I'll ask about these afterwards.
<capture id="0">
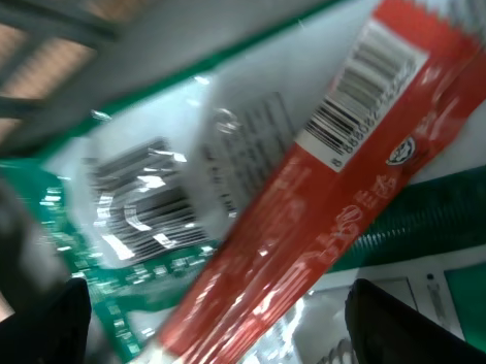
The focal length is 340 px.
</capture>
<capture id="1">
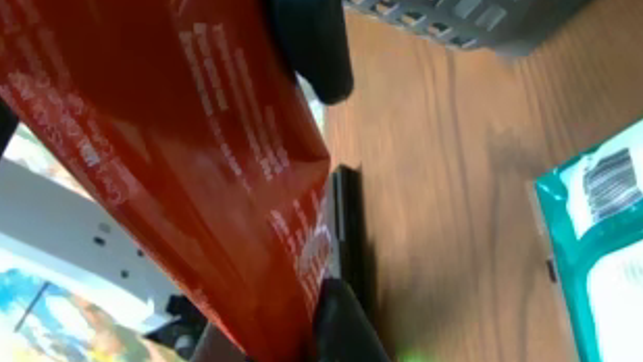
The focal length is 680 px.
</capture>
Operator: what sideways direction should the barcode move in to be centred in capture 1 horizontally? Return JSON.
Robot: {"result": "left"}
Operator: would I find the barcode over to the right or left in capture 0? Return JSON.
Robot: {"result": "right"}
